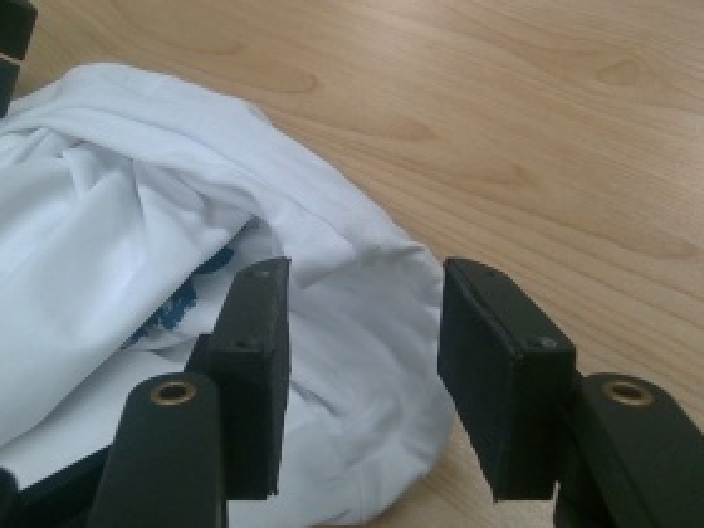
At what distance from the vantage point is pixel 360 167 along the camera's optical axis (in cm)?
18.1

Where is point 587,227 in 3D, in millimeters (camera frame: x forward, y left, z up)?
(161, -67, 10)

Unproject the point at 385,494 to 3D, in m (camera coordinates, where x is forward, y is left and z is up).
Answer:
(0.100, -0.006, -0.042)

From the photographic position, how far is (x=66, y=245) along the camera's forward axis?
0.128 m

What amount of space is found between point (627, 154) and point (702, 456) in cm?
13.5

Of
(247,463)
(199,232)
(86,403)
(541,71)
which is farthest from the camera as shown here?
(541,71)

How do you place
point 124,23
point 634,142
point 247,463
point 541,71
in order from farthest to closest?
point 124,23
point 541,71
point 634,142
point 247,463

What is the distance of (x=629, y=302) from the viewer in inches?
5.78

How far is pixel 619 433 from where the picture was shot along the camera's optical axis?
62 millimetres

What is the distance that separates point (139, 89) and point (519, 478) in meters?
0.153

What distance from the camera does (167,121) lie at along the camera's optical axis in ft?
0.504

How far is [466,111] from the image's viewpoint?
0.190 metres

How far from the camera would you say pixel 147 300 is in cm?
11.9

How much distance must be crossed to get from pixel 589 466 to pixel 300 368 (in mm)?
62

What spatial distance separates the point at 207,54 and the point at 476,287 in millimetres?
183

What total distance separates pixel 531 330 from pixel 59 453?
0.090m

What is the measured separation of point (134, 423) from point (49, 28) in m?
0.254

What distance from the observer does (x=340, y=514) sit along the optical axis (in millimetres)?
99

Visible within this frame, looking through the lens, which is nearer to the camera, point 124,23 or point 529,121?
point 529,121

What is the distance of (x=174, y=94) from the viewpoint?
166 mm

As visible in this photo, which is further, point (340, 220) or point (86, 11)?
point (86, 11)

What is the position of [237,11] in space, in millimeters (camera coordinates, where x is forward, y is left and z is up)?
(236, 50, 110)
